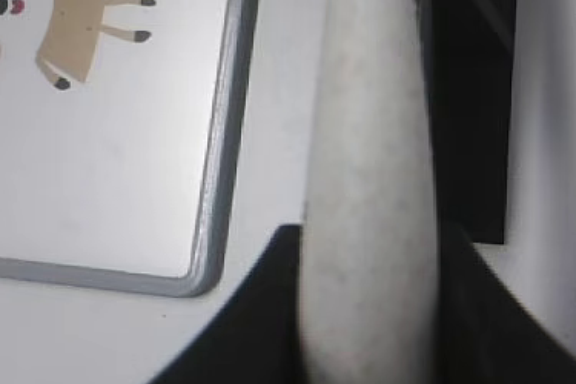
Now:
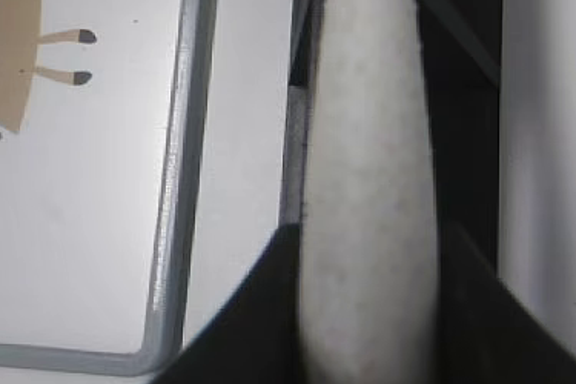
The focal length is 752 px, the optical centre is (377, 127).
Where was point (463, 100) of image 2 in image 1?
[478, 64]
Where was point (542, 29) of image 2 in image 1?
[552, 4]
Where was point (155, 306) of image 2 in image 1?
[201, 236]
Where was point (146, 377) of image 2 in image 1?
[190, 300]
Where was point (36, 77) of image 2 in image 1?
[101, 34]
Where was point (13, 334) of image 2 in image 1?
[74, 258]
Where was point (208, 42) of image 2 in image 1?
[253, 8]
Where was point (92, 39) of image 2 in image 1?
[152, 2]
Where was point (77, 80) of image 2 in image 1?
[138, 38]
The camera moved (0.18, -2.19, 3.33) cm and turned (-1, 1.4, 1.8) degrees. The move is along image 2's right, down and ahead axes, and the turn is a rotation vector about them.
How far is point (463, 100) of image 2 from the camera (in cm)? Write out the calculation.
Same point in image 1: (478, 64)
Lens distortion: small
With the camera's turn undone = (478, 64) rotated by (1, -1.4, -1.8) degrees = (457, 48)
Disparity in y = 48 − 100 = -52 px
Pixels from centre = 48 − 127 = -79 px
Depth = (focal length × move down − pixels from centre × move ahead) / disparity = (752 × (-2.19) − (-79) × 3.33) / (-52) = (-1646.88 − (-263.07)) / (-52) = -1383.81 / (-52) = 26.6 cm
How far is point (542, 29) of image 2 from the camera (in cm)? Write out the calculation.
Same point in image 1: (552, 4)
Lens distortion: small
With the camera's turn undone = (552, 4) rotated by (1, -1.4, -1.8) degrees = (529, -14)
Disparity in y = -14 − 29 = -43 px
Pixels from centre = -14 − 127 = -141 px
Depth = (focal length × move down − pixels from centre × move ahead) / disparity = (752 × (-2.19) − (-141) × 3.33) / (-43) = (-1646.88 − (-469.53)) / (-43) = -1177.35 / (-43) = 27.4 cm
